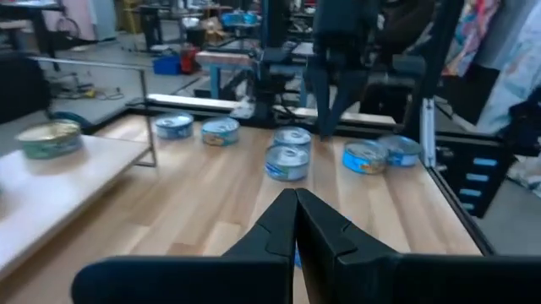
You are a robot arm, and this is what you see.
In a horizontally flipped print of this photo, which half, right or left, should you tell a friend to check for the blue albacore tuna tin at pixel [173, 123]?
Right
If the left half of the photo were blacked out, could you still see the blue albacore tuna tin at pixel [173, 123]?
No
